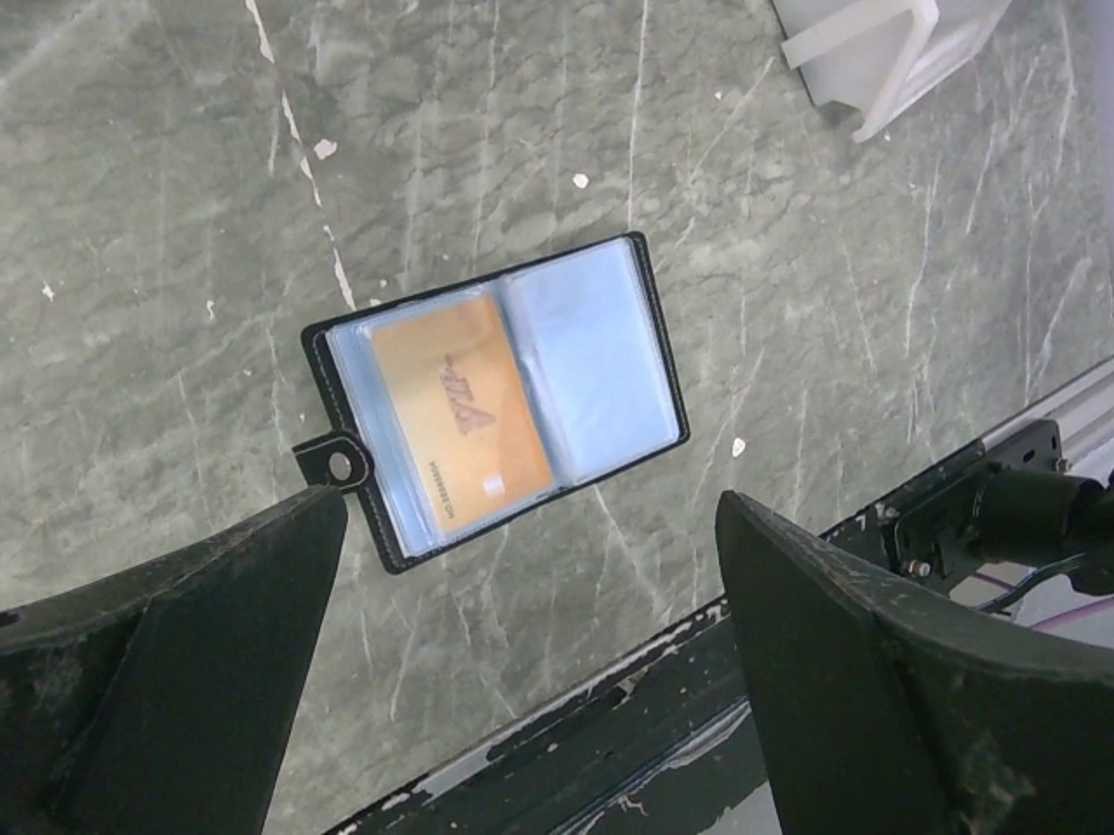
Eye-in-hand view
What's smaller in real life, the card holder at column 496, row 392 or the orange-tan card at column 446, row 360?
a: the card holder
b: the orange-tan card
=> b: the orange-tan card
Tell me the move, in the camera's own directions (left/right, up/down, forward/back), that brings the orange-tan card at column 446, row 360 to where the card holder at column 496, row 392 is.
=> 19 mm to the right, 12 mm down, 11 mm forward
